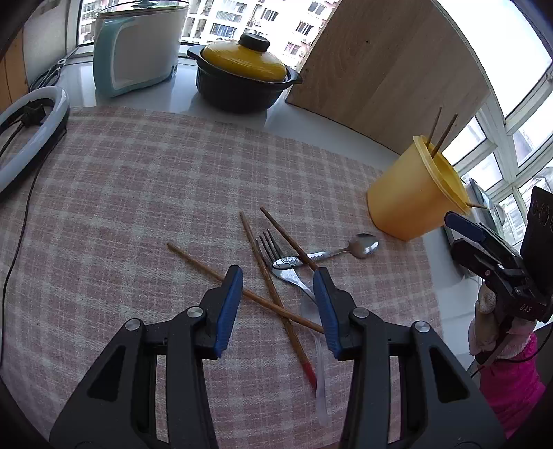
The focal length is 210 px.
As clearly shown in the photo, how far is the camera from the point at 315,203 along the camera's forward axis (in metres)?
0.285

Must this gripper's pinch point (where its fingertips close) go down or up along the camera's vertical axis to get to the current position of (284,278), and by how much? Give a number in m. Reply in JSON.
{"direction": "down", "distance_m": 0.028}

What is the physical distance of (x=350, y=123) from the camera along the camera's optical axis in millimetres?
453

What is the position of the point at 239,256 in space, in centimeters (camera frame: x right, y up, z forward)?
(-3.7, -3.8, 20.8)

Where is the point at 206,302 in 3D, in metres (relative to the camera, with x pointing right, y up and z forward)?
(-0.030, -0.036, 0.083)

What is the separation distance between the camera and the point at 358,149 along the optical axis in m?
0.428

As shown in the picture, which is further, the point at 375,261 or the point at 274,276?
the point at 375,261

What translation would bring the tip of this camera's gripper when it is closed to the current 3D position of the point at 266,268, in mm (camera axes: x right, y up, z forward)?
(-10, -16, 79)

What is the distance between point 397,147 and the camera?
0.519 meters

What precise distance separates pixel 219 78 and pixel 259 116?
106 mm

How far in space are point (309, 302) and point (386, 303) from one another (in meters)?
0.133

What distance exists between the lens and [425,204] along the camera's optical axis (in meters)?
0.240

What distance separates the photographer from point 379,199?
30.7cm

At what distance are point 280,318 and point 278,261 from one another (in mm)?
59

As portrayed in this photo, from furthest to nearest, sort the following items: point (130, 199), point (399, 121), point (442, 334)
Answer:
point (399, 121)
point (442, 334)
point (130, 199)

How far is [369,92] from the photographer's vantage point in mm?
379

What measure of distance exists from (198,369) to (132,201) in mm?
191

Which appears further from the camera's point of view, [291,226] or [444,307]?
[444,307]

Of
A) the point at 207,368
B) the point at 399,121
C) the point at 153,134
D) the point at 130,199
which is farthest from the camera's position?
the point at 399,121

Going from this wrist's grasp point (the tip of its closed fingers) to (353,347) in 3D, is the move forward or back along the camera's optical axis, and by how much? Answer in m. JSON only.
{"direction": "back", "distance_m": 0.067}

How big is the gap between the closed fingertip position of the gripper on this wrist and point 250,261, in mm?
84

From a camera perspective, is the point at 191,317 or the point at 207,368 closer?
the point at 191,317

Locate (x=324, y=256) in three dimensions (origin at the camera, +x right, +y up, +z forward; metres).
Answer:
(0.056, -0.045, 0.245)

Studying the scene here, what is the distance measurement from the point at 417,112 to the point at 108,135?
649 millimetres

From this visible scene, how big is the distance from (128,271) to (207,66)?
0.897 feet

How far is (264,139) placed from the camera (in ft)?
1.005

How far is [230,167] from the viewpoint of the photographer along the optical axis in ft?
0.836
